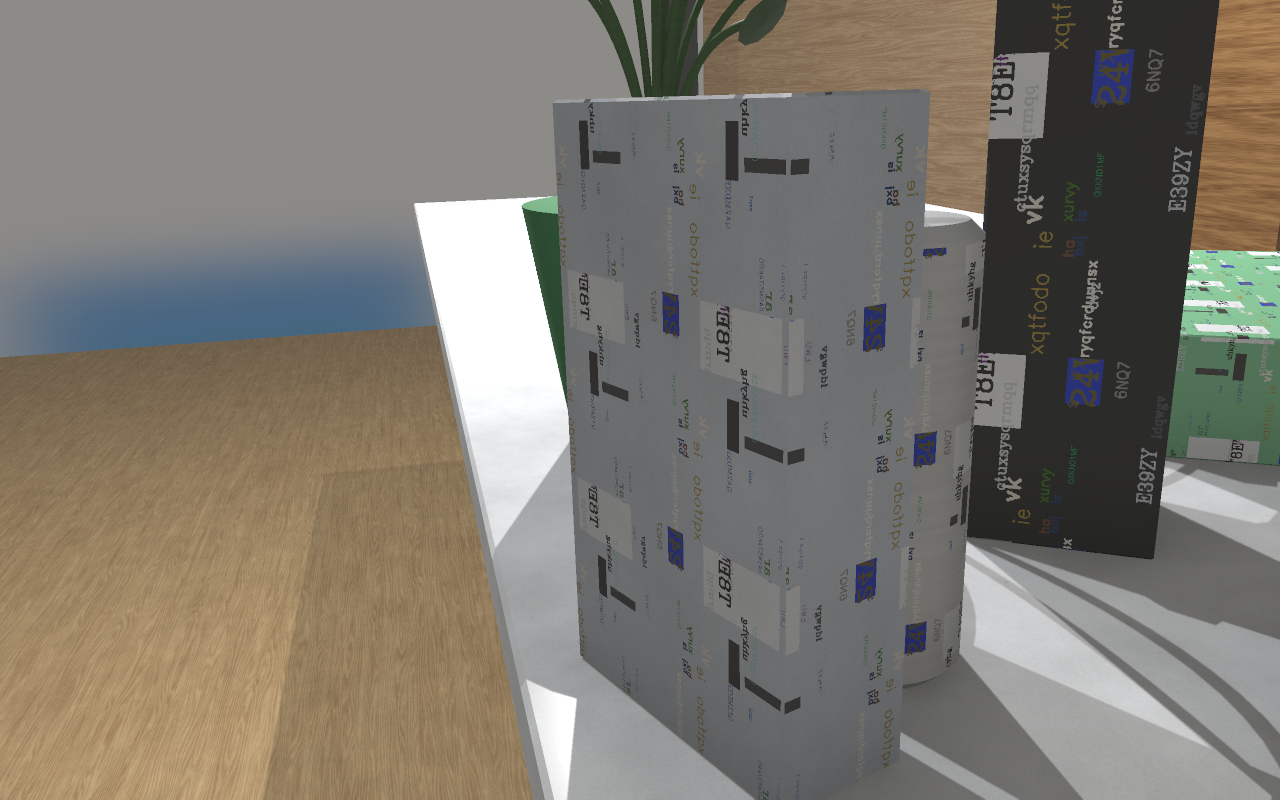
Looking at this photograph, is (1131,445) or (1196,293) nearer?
(1131,445)

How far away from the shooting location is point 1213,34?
331 millimetres

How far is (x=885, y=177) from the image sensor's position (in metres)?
0.22

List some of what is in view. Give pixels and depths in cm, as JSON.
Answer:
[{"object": "box", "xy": [746, 416], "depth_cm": 23.4}]

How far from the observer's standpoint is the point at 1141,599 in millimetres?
353

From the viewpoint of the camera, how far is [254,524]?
103.12 inches

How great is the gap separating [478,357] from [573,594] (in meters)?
0.37

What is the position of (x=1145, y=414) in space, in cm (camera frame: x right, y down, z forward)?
(17.9, 0.5, 36.9)

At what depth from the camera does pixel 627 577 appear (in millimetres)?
293

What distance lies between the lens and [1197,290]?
0.57 meters

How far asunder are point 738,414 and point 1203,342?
12.87 inches

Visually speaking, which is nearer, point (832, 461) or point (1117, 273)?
point (832, 461)

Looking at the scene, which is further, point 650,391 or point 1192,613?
point 1192,613

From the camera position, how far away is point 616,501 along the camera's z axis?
0.29 m

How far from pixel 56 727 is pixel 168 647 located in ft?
0.91

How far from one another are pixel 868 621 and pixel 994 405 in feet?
0.54

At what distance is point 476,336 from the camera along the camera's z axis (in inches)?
30.69

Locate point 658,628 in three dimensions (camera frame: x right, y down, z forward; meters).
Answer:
(0.005, 0.062, 0.283)
